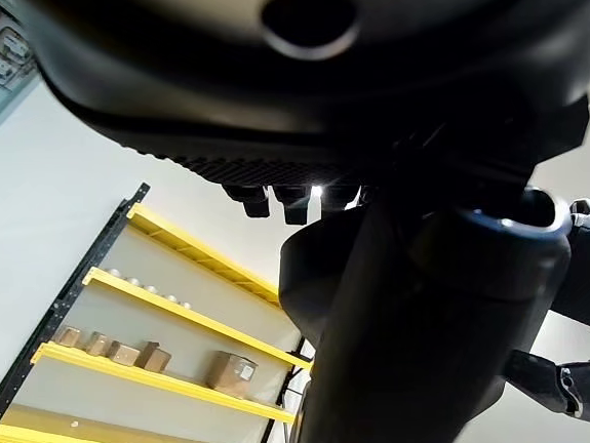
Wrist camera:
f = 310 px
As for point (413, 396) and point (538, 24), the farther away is point (413, 396).
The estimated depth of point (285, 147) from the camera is 6.7 cm.
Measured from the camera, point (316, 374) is 8.6 cm away.
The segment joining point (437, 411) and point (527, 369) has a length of 11.9 cm.
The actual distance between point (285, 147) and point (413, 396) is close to 6.2 cm.
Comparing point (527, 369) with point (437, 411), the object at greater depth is point (527, 369).
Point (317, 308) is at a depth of 14.8 cm.
